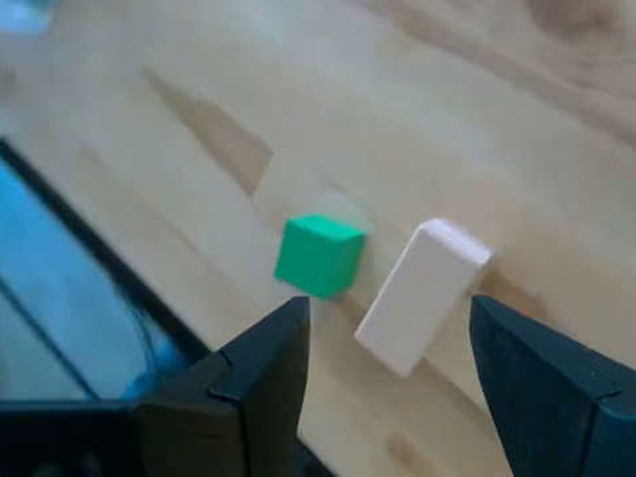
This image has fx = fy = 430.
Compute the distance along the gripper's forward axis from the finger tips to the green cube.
8.5 cm in the pointing direction.

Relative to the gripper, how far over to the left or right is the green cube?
It's 2.6 cm to the left.

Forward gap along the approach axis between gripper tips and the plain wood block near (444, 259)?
5.9 cm forward.

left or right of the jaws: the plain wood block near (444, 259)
Hmm, right.

